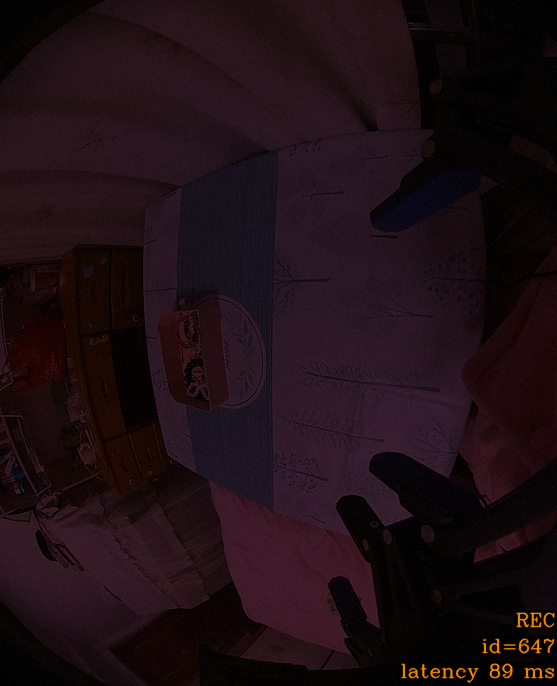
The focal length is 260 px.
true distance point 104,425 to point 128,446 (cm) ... 18.2
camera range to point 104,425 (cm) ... 91.4
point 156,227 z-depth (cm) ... 49.1
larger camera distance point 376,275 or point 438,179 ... point 376,275
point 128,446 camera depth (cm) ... 102.4
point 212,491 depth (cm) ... 78.7
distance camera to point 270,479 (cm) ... 45.3
